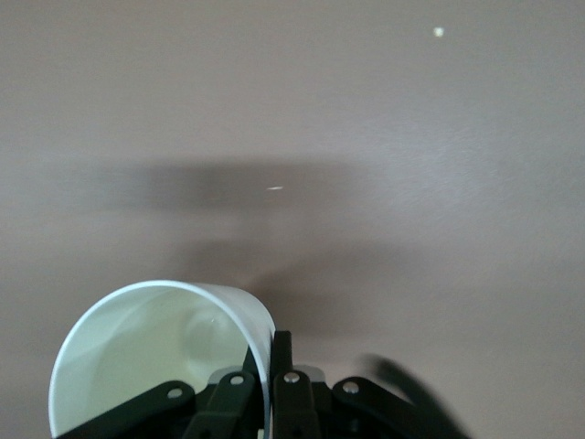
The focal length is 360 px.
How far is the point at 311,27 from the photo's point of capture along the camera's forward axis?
20.3 centimetres

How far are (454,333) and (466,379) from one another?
1.20 inches

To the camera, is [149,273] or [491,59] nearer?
[491,59]

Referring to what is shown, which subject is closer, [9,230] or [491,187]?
[491,187]

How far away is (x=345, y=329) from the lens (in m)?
0.220

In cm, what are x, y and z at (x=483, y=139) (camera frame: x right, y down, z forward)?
(10.8, -4.7, 20.1)

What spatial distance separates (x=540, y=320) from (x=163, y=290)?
0.213 meters

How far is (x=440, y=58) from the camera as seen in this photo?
19.8 cm

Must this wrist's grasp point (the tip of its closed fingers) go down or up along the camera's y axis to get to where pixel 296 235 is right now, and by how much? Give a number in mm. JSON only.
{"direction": "up", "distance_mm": 51}

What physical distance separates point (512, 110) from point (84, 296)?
28.8cm

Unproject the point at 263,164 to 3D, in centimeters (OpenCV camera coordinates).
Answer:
(-1.9, -3.4, 21.4)

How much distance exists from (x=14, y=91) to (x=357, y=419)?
0.270 meters

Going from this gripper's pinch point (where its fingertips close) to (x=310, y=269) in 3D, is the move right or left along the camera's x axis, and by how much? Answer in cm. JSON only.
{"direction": "right", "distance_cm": 2.0}

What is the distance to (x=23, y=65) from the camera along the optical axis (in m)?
0.221

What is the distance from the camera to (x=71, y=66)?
21.8 centimetres

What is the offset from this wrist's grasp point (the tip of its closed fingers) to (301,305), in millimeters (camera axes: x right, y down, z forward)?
(15, -7, 57)

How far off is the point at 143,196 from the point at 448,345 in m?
0.211

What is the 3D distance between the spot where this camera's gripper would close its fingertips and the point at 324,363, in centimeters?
7.3

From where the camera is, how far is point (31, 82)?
8.72 inches

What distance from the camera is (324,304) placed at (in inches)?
8.63

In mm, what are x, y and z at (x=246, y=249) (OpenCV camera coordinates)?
(-30, 18, 220)

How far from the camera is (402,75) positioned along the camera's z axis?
0.201 m

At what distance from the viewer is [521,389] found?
0.214m

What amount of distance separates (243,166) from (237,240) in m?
0.046
